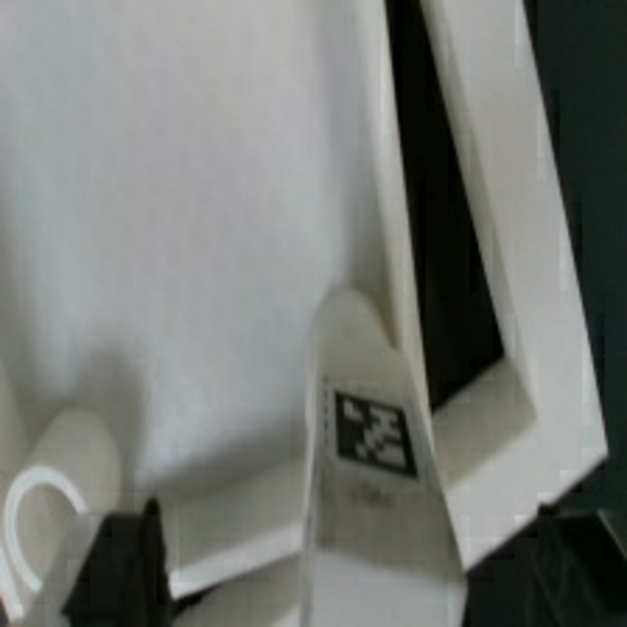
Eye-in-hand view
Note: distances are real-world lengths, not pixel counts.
If I drew a straight line from the spot at column 572, row 54 to the spot at column 169, row 141, how long would it be? Reply in plain English.
=> Approximately 14.4 centimeters.
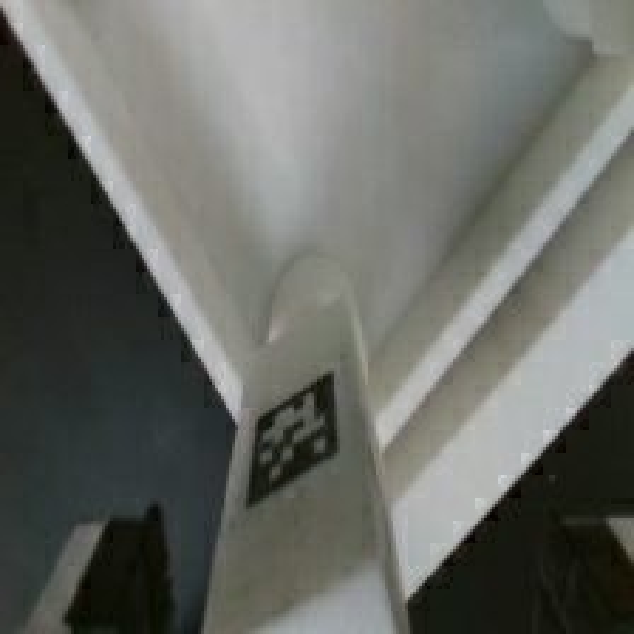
If I drew a straight line from the spot at column 35, row 239 to the spot at column 601, row 335, how long would it be? Reply in plain English.
=> Approximately 19.1 centimeters.
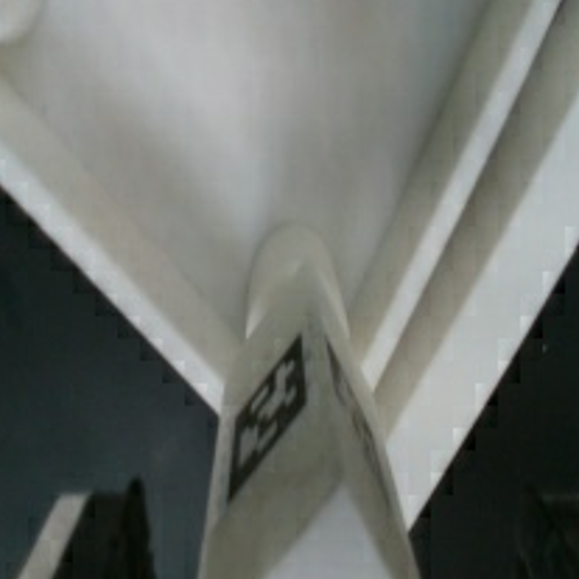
If I drew a straight line from the spot at column 239, row 513 to the spot at column 227, row 199, how long would it be? Reply in plain English.
=> Approximately 8.4 centimeters.
